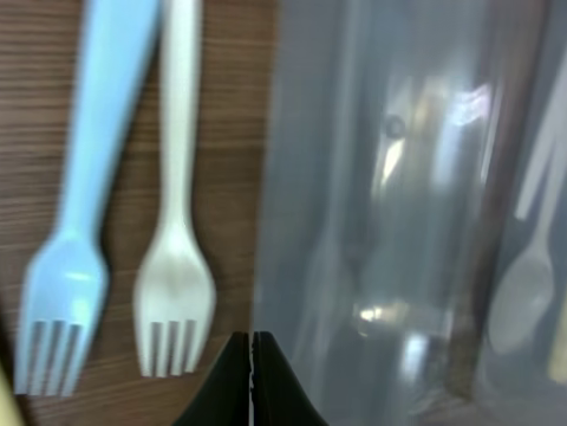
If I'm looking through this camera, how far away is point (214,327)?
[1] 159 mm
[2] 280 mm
1

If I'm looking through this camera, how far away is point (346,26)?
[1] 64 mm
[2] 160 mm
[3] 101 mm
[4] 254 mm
2

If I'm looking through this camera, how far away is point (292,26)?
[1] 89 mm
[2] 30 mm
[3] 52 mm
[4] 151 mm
4

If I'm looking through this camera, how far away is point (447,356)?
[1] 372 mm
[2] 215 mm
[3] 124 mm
2

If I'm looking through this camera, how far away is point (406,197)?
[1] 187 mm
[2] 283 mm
1

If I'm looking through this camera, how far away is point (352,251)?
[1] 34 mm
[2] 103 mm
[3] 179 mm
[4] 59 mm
3

